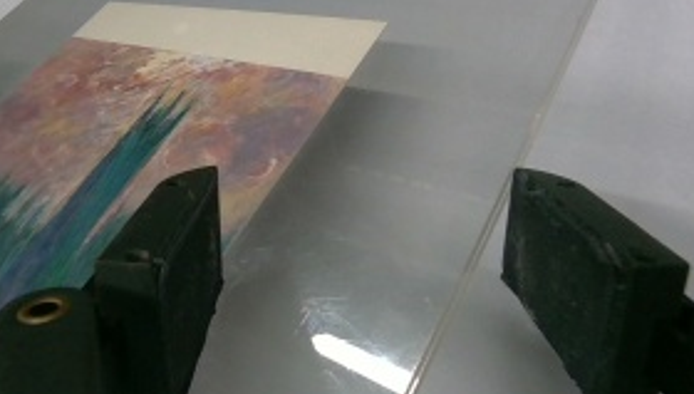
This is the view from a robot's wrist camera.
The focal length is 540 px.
Is it the spot at (511, 301) or the spot at (244, 211) that's farther from the camera?
spot at (511, 301)
Which one is less deep in the scene, the spot at (487, 100) or the spot at (127, 363)?
spot at (127, 363)
Can you tell how far the spot at (591, 333) is from the camera? Give it in centimeters.
7.3
Depth reading at the spot at (308, 239)? Give it in centimeters.
15.2
How far does the camera sit from the spot at (603, 144)? Give it in centimeters.
13.3
Not the pixel distance, the real one: how far is the spot at (591, 333) from the spot at (244, 211)? Give it in centimeters.
5.8
